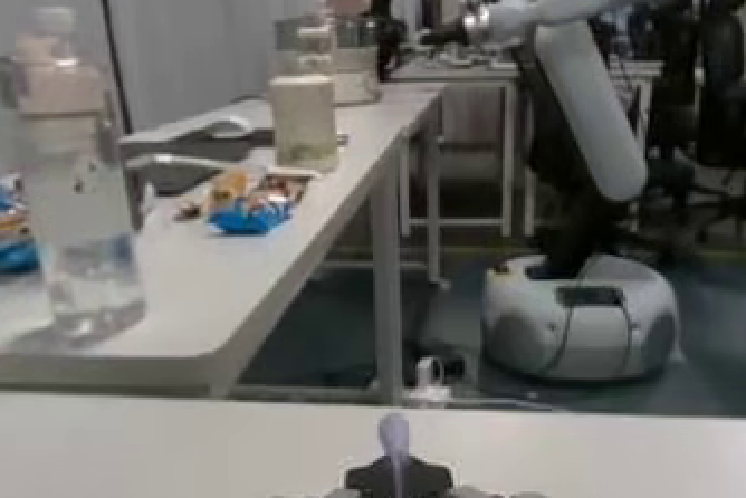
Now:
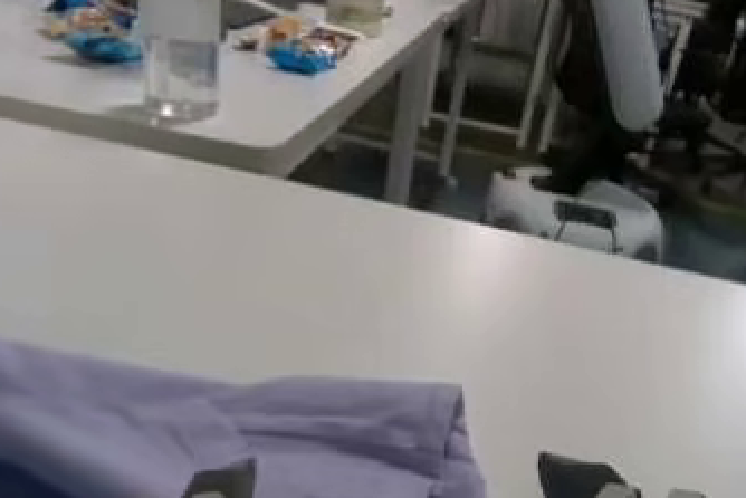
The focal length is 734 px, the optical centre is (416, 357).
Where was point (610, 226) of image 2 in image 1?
[620, 303]
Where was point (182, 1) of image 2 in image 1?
[73, 196]
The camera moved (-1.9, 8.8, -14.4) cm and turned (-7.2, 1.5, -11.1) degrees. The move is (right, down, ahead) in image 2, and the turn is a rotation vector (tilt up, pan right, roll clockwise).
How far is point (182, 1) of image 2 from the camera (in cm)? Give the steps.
Match in image 1: (73, 196)
Lens distortion: small
With the camera's turn undone = (73, 196) rotated by (7.2, -1.5, 11.1) degrees = (83, 24)
Shift in x = 83 - 182 = -99 px
Pixels from centre = 83 - 416 = -333 px
Depth = (focal length * move right - pixels from centre * move ahead) / shift = (734 * (-1.9) - (-333) * (-14.4)) / (-99) = (-1394.6 - 4795.2) / (-99) = -6189.8 / (-99) = 62.5 cm
